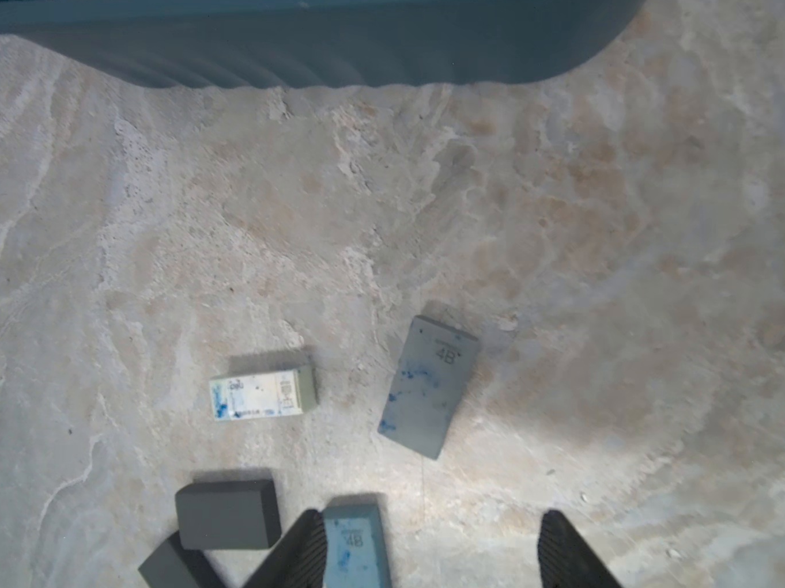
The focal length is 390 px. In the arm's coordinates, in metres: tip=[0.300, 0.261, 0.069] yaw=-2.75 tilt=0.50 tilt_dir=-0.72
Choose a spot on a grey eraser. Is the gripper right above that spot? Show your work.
Grey eraser: at (427, 388)
Going straight down, the gripper lands at: (471, 451)
Gap right in the image ≈ -0.015 m
Gap up in the image ≈ 0.024 m
Image right, in the arm's axes = (cos(yaw), sin(yaw)) = (cos(-2.75), sin(-2.75)) = (-0.924, -0.382)
Image up, in the arm's axes = (-sin(yaw), cos(yaw)) = (0.382, -0.924)
Move = gap right × image right + gap up × image up = -0.015 × (-0.924, -0.382) + 0.024 × (0.382, -0.924) = (0.023, -0.016) m
New position = tip + move = (0.300, 0.261) + (0.023, -0.016) = (0.323, 0.245) m
Distance to move = √(0.023² + (-0.016)²) = 0.028 m
Lined up (within 0.02 m)? 0.028 ≥ 0.02, so no
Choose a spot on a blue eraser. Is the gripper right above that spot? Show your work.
Blue eraser: at (358, 566)
Going straight down, the gripper lands at: (471, 451)
Gap right in the image ≈ -0.043 m
Gap up in the image ≈ -0.043 m
Image right, in the arm's axes = (cos(yaw), sin(yaw)) = (cos(-2.75), sin(-2.75)) = (-0.924, -0.382)
Image up, in the arm's axes = (-sin(yaw), cos(yaw)) = (0.382, -0.924)
Move = gap right × image right + gap up × image up = -0.043 × (-0.924, -0.382) + (-0.043) × (0.382, -0.924) = (0.023, 0.056) m
New position = tip + move = (0.300, 0.261) + (0.023, 0.056) = (0.323, 0.317) m
Distance to move = √(0.023² + 0.056²) = 0.061 m
Lined up (within 0.02 m)? 0.061 ≥ 0.02, so no
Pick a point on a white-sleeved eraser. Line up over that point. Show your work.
White-sleeved eraser: at (263, 394)
Going straight down, the gripper lands at: (471, 451)
Gap right in the image ≈ -0.081 m
Gap up in the image ≈ 0.019 m
Image right, in the arm's axes = (cos(yaw), sin(yaw)) = (cos(-2.75), sin(-2.75)) = (-0.924, -0.382)
Image up, in the arm's axes = (-sin(yaw), cos(yaw)) = (0.382, -0.924)
Move = gap right × image right + gap up × image up = -0.081 × (-0.924, -0.382) + 0.019 × (0.382, -0.924) = (0.082, 0.013) m
New position = tip + move = (0.300, 0.261) + (0.082, 0.013) = (0.382, 0.274) m
Distance to move = √(0.082² + 0.013²) = 0.083 m
Already lined up (within 0.02 m)? 0.083 ≥ 0.02, so no
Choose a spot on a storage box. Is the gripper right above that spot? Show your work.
Storage box: at (326, 44)
Going straight down, the gripper lands at: (471, 451)
Gap right in the image ≈ -0.032 m
Gap up in the image ≈ 0.118 m
Image right, in the arm's axes = (cos(yaw), sin(yaw)) = (cos(-2.75), sin(-2.75)) = (-0.924, -0.382)
Image up, in the arm's axes = (-sin(yaw), cos(yaw)) = (0.382, -0.924)
Move = gap right × image right + gap up × image up = -0.032 × (-0.924, -0.382) + 0.118 × (0.382, -0.924) = (0.075, -0.097) m
New position = tip + move = (0.300, 0.261) + (0.075, -0.097) = (0.375, 0.164) m
Distance to move = √(0.075² + (-0.097)²) = 0.123 m
Lined up (within 0.02 m)? 0.123 ≥ 0.02, so no
